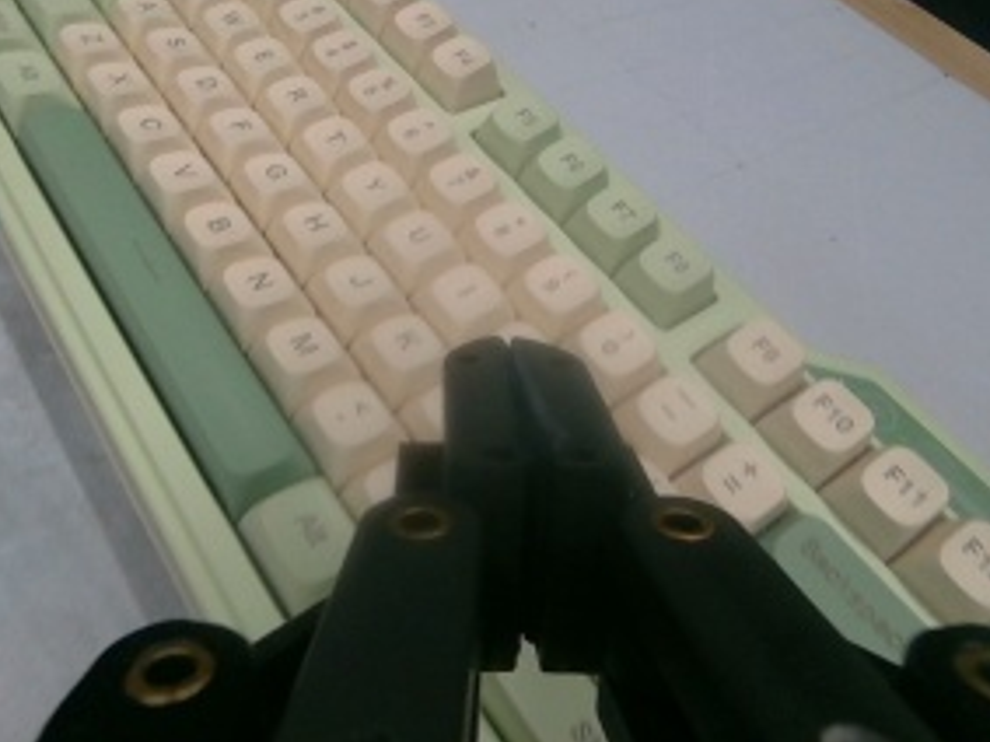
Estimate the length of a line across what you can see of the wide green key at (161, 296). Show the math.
True size ≈ 1.6 cm
Edge pixels: (121, 320), (190, 279)
Size in the image = √((190 − 121)² + (320 − 279)²) = 80 px
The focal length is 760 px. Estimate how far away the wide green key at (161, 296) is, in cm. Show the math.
Distance = focal length × true size ÷ size in the image = 760 × 1.6 ÷ 80 = 15.2 cm
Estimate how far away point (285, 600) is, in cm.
13.1
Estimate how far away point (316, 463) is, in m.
0.15
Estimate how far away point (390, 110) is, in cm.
19.6
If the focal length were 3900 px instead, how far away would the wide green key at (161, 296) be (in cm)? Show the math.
Distance = focal length × true size ÷ size in the image = 3900 × 1.6 ÷ 80 = 78.0 cm
